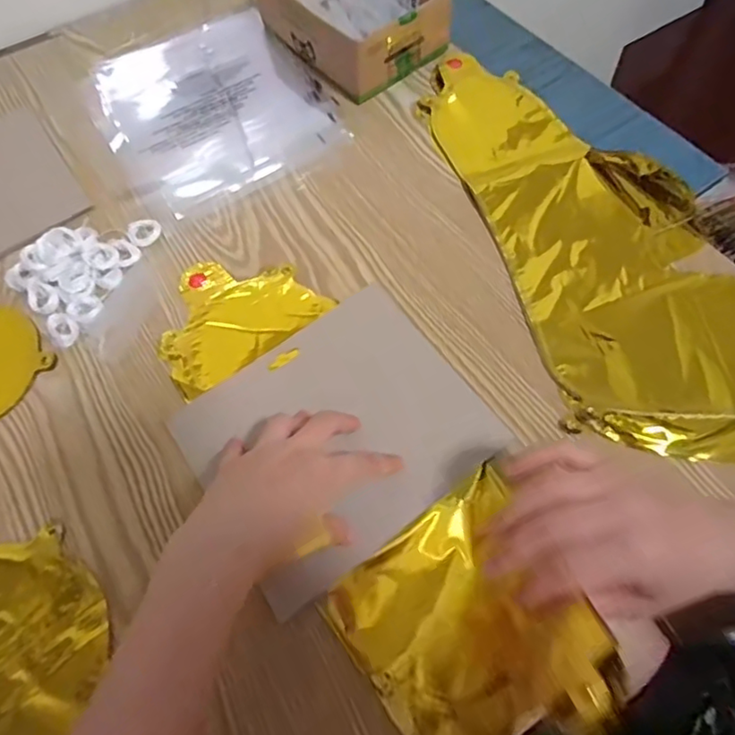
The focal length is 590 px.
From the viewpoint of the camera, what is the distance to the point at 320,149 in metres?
0.546

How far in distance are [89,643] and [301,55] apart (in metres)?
0.552

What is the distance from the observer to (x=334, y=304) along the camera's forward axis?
0.473 metres

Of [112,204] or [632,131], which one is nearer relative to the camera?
[112,204]

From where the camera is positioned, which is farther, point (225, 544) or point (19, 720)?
point (19, 720)

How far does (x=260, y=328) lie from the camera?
0.466 m

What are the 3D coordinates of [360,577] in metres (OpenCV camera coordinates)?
(-0.004, 0.130, 0.389)

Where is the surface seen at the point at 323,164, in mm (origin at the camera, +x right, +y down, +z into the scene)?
(-41, -191, 539)

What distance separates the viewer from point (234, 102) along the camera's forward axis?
580mm

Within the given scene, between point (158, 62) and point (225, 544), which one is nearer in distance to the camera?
point (225, 544)

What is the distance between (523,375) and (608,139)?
0.340 m

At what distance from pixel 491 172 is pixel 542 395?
0.212m

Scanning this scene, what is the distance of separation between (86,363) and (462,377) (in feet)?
0.949

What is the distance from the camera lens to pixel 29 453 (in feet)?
1.438

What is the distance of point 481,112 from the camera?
55.5 centimetres

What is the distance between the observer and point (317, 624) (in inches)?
14.96

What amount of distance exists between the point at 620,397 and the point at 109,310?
1.305 ft

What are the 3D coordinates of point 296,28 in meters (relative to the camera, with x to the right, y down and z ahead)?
(-0.072, -0.347, 0.573)

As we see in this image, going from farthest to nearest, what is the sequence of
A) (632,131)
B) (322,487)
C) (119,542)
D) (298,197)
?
(632,131), (298,197), (119,542), (322,487)

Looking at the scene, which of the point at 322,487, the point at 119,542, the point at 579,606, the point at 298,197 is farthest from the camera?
the point at 298,197

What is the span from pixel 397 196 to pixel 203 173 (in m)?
0.183

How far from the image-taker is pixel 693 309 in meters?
0.443

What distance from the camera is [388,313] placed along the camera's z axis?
1.531 feet
